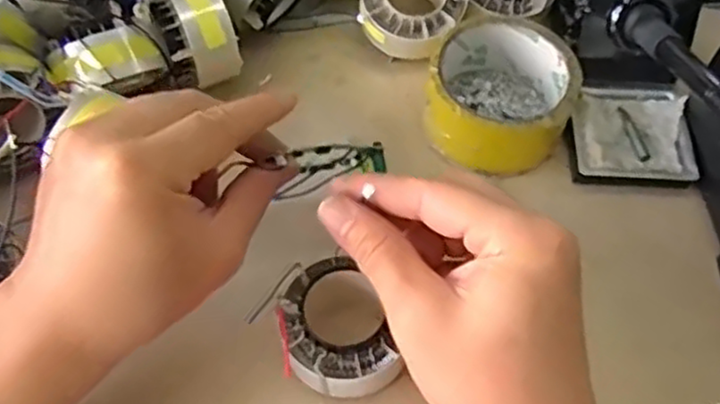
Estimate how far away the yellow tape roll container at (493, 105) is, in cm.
43.0
